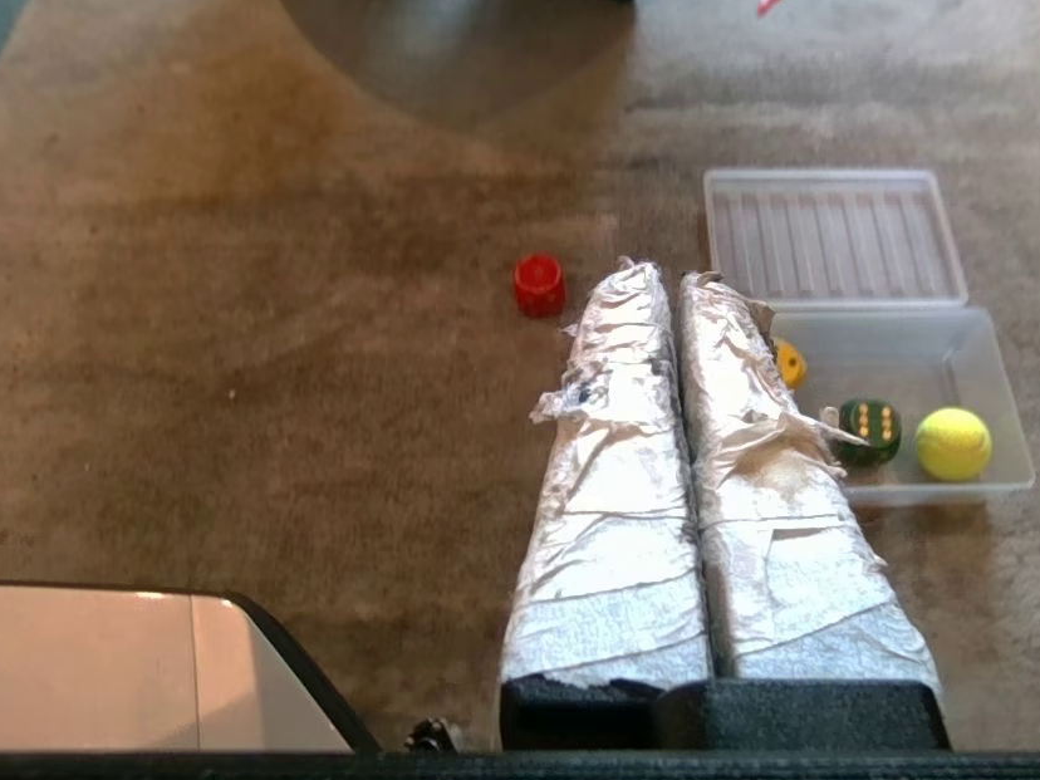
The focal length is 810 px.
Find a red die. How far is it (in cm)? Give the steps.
Position in the image: (540, 285)
Opposite edges: (540, 253), (540, 318)
Size in pixels = 318 - 253 = 65 px
Physical size ~ 6.8 cm
Depth = focal length * physical size / size in pixels = 810 * 6.8 / 65 = 84.7 cm
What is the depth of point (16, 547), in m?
0.75
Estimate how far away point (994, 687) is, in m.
0.70
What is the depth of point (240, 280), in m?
0.88
